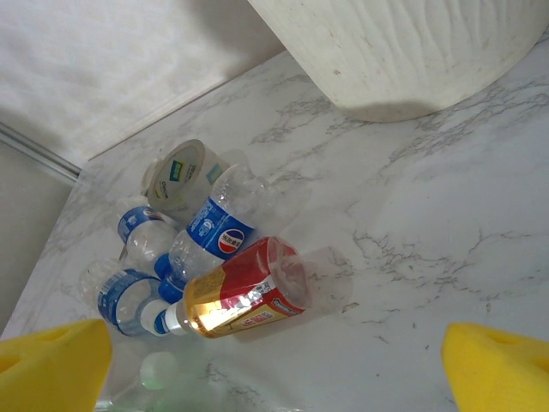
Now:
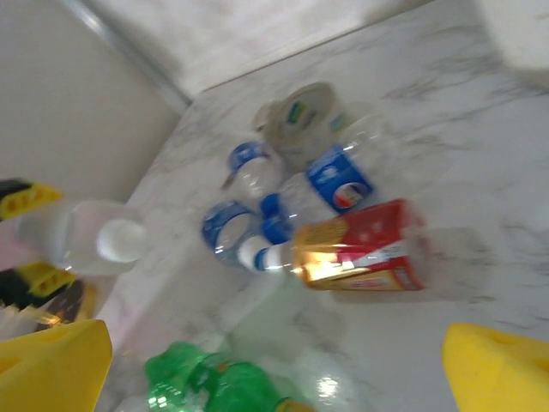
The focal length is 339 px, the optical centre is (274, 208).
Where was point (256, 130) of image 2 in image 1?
[145, 192]
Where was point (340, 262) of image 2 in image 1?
[226, 307]
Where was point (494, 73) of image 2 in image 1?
[328, 111]
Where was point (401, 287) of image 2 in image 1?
[283, 315]
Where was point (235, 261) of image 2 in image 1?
[138, 331]
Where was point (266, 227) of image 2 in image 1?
[162, 289]
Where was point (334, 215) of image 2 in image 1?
[220, 262]
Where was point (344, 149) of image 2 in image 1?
[216, 201]
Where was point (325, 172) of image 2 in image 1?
[203, 226]
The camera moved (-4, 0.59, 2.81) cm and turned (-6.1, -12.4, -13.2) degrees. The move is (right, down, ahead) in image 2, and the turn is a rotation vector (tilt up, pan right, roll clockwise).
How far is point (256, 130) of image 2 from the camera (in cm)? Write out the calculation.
Match in image 1: (145, 192)
Lens distortion: small
Corrected for the turn = (145, 192) rotated by (6.1, 12.4, 13.2) degrees = (233, 138)
Shift in x = 233 - 256 = -23 px
Pixels from centre = 233 - 274 = -41 px
Depth = (focal length × move right - pixels from centre × move ahead) / shift = (339 × (-4) - (-41) × 2.81) / (-23) = (-1356 - (-115.21)) / (-23) = -1240.79 / (-23) = 53.9 cm
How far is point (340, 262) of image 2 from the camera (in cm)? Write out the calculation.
Match in image 1: (226, 307)
Lens distortion: small
Corrected for the turn = (226, 307) rotated by (6.1, 12.4, 13.2) degrees = (283, 263)
Shift in x = 283 - 340 = -57 px
Pixels from centre = 283 - 274 = 9 px
Depth = (focal length × move right - pixels from centre × move ahead) / shift = (339 × (-4) - 9 × 2.81) / (-57) = (-1356 - 25.29) / (-57) = -1381.29 / (-57) = 24.2 cm
